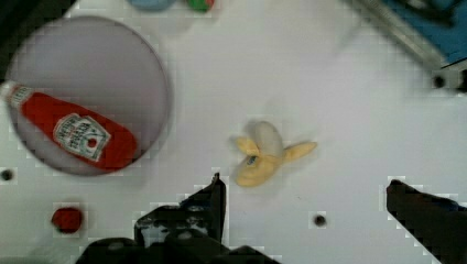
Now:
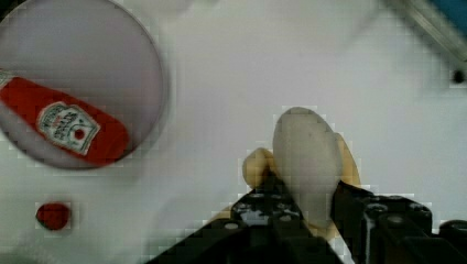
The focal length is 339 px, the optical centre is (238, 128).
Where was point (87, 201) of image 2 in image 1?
[99, 206]
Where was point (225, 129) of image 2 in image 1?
[226, 135]
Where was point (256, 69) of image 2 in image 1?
[253, 80]
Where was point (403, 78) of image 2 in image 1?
[388, 85]
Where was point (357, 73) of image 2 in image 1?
[345, 81]
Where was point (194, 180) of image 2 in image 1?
[198, 184]
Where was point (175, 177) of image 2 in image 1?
[181, 181]
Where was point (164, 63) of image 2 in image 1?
[169, 76]
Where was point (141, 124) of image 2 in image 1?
[149, 133]
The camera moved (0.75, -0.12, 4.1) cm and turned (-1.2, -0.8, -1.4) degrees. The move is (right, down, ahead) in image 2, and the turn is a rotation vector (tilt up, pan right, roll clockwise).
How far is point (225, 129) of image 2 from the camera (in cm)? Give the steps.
In image 1: (226, 135)
Lens distortion: small
With the camera's turn undone = (226, 135) rotated by (1.2, 0.8, 1.4) degrees = (231, 128)
Shift in x = 231 - 225 = 6 px, too small to triangulate
Estimated depth ≈ 47.3 cm
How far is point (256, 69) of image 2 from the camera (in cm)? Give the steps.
In image 1: (253, 80)
Lens distortion: small
With the camera's turn undone = (253, 80) rotated by (1.2, 0.8, 1.4) degrees = (259, 73)
Shift in y = 73 - 69 = 4 px, too small to triangulate
Estimated depth ≈ 47.1 cm
